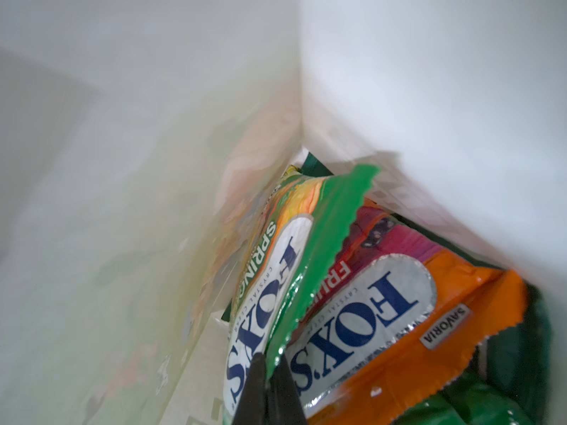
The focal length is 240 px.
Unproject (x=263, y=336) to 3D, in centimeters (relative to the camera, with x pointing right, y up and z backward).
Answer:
(-0.9, -4.9, -9.8)

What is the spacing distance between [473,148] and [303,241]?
62 millimetres

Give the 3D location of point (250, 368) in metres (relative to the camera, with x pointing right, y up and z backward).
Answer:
(-0.011, -0.050, -0.079)

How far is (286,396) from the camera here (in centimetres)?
6.7

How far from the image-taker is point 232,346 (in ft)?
0.379

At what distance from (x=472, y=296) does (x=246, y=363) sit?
103 millimetres

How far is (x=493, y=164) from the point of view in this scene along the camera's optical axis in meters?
0.063

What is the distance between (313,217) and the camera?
4.05 inches

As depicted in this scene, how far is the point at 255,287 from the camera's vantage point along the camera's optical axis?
120mm

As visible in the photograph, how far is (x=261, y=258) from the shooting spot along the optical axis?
12.8 cm

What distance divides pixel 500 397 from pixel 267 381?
4.13 inches

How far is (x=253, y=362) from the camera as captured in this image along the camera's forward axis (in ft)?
0.269

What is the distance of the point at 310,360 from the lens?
123mm

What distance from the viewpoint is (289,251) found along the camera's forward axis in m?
0.110

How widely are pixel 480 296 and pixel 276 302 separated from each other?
0.091 meters

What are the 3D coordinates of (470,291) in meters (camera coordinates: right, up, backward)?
(0.079, -0.032, -0.105)
